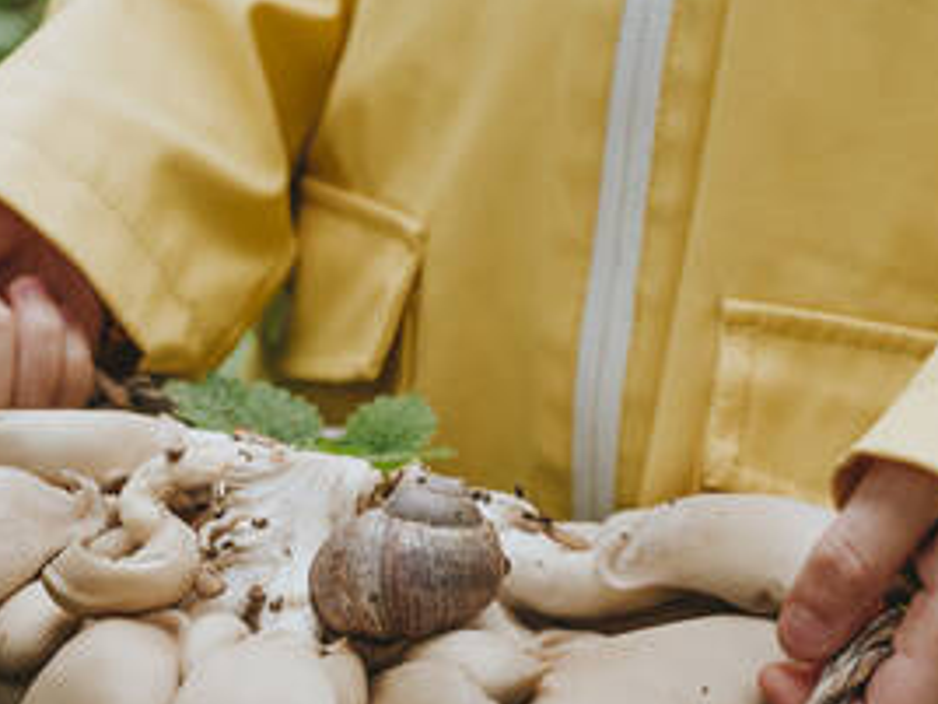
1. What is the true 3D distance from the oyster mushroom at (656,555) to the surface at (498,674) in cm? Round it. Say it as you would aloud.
five centimetres
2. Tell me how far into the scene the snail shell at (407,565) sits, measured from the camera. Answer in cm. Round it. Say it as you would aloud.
forty-five centimetres
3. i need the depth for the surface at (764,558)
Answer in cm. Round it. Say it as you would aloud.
forty-five centimetres
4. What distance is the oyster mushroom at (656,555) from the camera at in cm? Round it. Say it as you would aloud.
forty-six centimetres
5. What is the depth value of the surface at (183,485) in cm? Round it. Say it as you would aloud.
fifty-one centimetres
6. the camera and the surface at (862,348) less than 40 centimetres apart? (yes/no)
no
